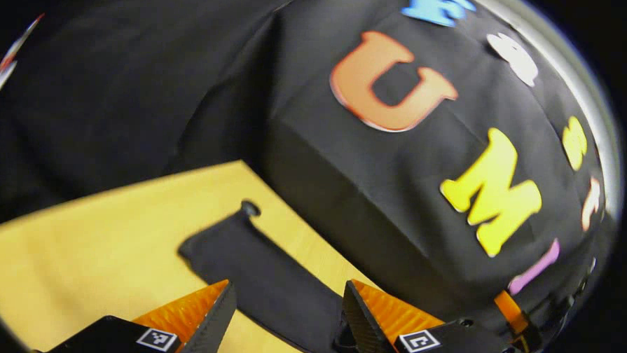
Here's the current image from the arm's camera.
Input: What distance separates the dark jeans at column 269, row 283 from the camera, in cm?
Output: 34.4cm.
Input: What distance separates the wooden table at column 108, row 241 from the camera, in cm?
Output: 19.1cm.
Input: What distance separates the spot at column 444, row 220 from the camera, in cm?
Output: 52.3cm.
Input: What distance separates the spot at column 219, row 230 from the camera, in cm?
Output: 36.2cm.
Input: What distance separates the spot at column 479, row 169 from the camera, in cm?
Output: 48.7cm.
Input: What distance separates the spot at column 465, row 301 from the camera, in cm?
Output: 52.8cm.
